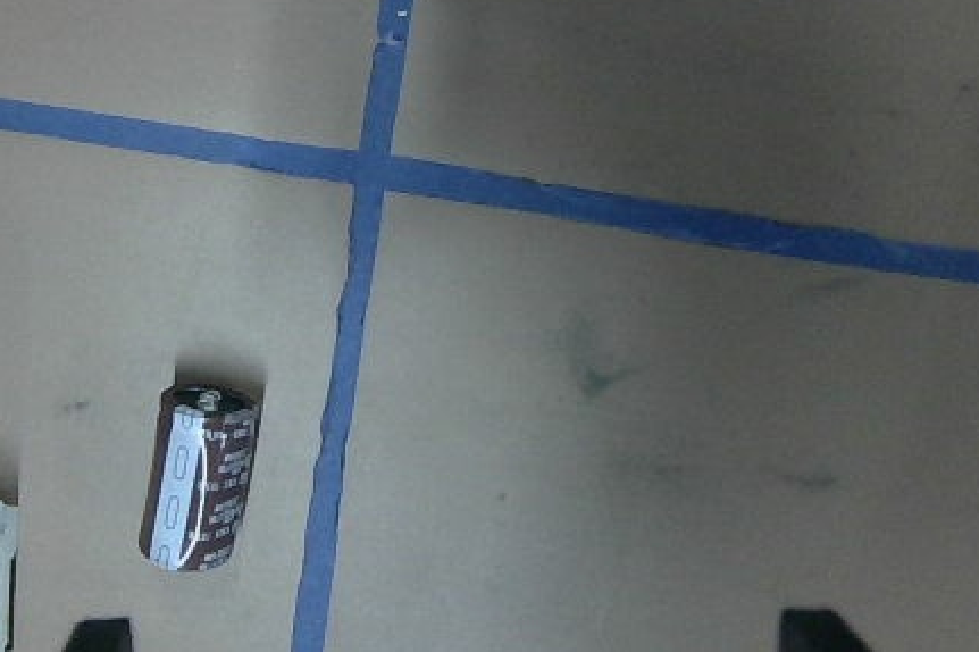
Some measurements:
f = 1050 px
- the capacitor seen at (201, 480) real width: 3.0 cm
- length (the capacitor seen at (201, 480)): 5.7 cm
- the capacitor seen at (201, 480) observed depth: 31.4 cm
